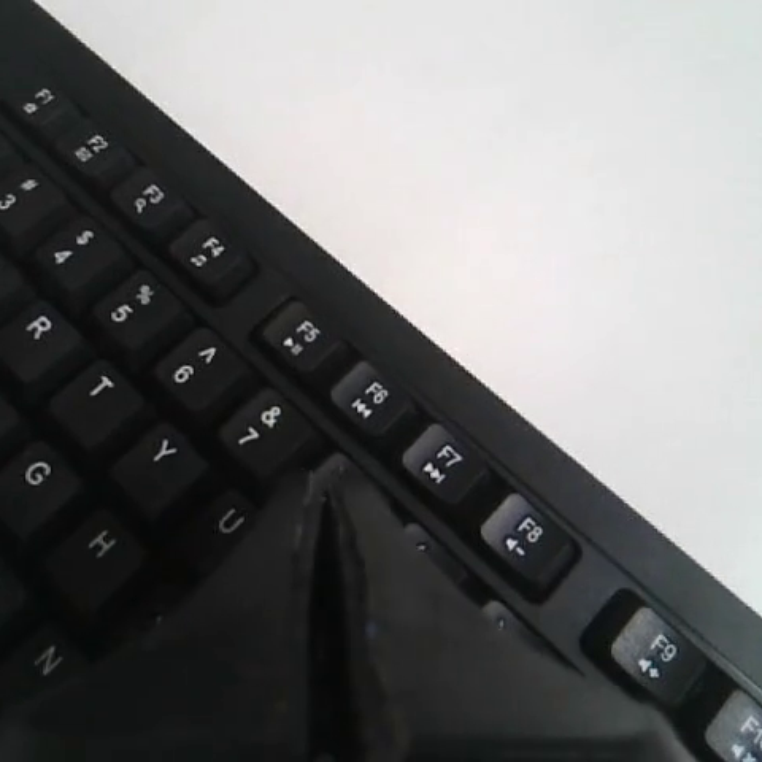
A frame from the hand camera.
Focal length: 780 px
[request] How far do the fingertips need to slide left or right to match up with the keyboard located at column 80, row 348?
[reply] About 4.8 centimeters to the left, I think.
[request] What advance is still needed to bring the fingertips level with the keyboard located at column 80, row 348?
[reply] Approximately 4.7 centimeters.
